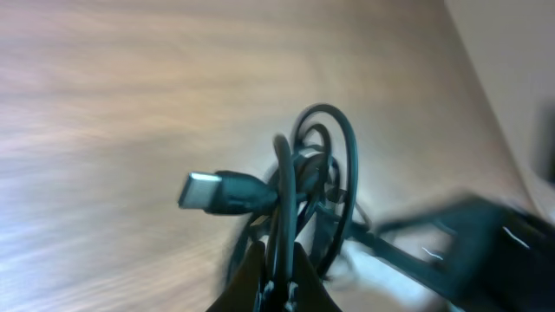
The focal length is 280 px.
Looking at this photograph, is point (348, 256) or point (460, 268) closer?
point (460, 268)

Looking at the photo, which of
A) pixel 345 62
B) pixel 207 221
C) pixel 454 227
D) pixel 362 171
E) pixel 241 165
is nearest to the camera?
pixel 454 227

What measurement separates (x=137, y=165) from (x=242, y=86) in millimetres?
164

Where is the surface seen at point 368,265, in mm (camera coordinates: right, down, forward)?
(127, 154, 395)

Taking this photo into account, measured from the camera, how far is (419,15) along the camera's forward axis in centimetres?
68.3

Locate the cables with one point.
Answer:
[325,165]

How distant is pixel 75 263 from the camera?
0.779ft

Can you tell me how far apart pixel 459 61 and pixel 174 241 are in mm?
802

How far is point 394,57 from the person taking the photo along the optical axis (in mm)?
574

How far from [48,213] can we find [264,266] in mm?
252

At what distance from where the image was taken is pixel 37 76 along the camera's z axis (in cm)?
25.9

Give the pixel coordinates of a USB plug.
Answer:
(208, 188)

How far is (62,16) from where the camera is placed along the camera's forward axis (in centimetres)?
28.4

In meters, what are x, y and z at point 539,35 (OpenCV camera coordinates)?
(0.608, -0.281, 0.648)

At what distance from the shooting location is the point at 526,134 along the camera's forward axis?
2.321 feet

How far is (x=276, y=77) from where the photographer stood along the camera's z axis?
0.403 meters

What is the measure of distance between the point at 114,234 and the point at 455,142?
648 millimetres

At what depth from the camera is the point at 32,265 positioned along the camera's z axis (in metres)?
0.224

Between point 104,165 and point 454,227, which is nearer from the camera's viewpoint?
point 454,227
